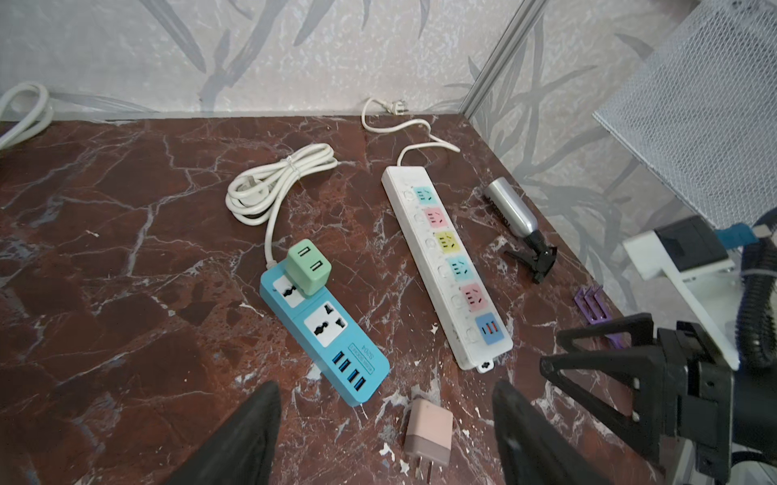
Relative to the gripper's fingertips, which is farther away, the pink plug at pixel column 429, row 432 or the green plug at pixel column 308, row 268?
The pink plug
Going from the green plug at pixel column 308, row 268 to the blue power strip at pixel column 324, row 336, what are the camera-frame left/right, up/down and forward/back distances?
Right by 1.1 cm, down by 6.6 cm, forward by 1.9 cm
